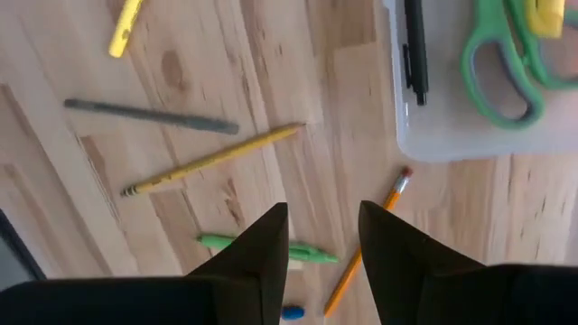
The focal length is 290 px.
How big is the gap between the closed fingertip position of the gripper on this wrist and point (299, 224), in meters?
0.16

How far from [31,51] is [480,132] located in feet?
1.17

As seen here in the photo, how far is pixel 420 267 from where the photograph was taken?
0.06 meters

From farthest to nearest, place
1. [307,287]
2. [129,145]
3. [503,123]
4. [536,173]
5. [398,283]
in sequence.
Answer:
1. [307,287]
2. [129,145]
3. [536,173]
4. [503,123]
5. [398,283]

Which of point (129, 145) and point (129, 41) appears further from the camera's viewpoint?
point (129, 145)

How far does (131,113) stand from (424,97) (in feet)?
0.76

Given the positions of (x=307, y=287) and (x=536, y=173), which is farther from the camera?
(x=307, y=287)

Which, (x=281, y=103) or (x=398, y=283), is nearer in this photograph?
(x=398, y=283)

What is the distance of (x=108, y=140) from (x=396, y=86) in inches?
9.70

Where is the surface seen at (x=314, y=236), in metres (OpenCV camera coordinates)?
(0.019, 0.069, 0.270)

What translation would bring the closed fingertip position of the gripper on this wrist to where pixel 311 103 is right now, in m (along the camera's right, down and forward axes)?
(0.003, -0.063, 0.113)

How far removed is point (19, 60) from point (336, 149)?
273 millimetres

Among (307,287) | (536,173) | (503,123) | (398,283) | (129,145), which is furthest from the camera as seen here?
(307,287)

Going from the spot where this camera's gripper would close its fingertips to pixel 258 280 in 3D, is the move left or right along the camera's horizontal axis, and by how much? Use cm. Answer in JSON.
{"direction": "left", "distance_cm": 1.7}

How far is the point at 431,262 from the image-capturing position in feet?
0.20

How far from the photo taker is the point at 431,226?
249 mm

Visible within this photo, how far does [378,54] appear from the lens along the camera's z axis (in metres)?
0.20

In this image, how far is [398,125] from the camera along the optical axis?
0.22 meters

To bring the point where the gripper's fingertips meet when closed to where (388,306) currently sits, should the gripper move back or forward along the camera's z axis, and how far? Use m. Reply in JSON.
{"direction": "back", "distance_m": 0.033}

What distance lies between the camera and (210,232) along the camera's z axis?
0.28 meters

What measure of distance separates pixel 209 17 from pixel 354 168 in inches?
6.21

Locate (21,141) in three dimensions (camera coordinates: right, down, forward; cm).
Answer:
(-25.7, -2.0, 27.3)

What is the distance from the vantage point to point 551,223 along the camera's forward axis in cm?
23.4

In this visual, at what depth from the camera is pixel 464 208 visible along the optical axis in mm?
238

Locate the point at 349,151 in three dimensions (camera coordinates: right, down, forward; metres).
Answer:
(0.045, -0.009, 0.233)

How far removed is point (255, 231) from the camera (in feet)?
0.26

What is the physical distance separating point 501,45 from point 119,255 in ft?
1.27
